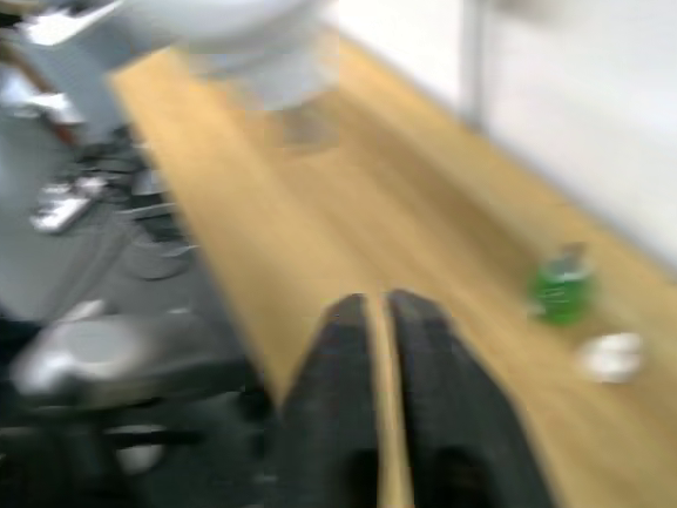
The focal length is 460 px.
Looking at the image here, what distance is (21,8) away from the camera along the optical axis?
27.7 cm

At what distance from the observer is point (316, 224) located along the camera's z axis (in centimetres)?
47.1

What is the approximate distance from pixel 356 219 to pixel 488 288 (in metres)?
0.145

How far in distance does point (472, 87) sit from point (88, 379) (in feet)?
1.497

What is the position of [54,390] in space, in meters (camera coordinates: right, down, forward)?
(-0.253, 0.121, 0.409)

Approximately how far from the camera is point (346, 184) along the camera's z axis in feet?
1.611

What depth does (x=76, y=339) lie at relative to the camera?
0.434 m

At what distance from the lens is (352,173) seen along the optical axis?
497 millimetres

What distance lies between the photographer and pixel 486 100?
452 millimetres

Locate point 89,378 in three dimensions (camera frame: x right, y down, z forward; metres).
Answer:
(-0.226, 0.113, 0.417)

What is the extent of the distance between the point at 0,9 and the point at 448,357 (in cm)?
33.4

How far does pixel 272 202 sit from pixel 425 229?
16.5cm

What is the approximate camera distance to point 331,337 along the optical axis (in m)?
0.079

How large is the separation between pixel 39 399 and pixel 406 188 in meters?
0.392

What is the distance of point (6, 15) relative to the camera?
0.276 metres

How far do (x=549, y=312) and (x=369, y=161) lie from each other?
245mm

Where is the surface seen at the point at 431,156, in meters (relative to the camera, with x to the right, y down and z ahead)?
(0.097, -0.102, 0.488)

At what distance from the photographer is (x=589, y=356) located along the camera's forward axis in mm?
340
